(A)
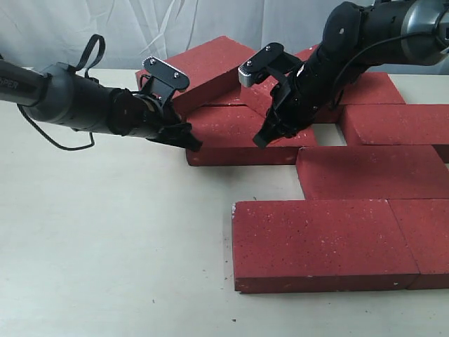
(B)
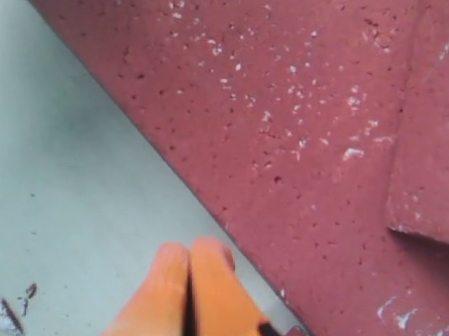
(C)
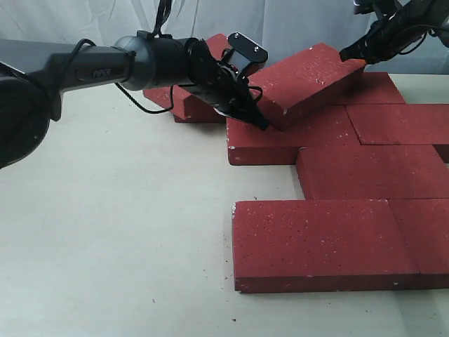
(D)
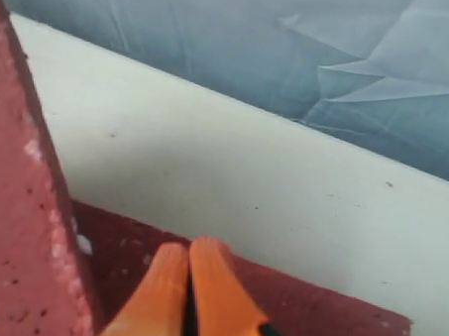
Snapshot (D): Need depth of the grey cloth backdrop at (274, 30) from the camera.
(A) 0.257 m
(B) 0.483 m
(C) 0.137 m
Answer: A
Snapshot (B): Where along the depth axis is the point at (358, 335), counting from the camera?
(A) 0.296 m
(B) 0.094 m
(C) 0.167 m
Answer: C
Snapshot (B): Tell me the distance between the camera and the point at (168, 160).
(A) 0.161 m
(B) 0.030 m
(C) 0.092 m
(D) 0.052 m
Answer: A
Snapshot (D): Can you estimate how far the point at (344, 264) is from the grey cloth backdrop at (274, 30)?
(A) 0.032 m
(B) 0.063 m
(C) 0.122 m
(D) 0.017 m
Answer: C
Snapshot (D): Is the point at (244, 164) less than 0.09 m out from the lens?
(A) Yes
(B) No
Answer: B
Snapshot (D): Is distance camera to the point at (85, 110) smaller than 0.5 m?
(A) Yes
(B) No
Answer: A
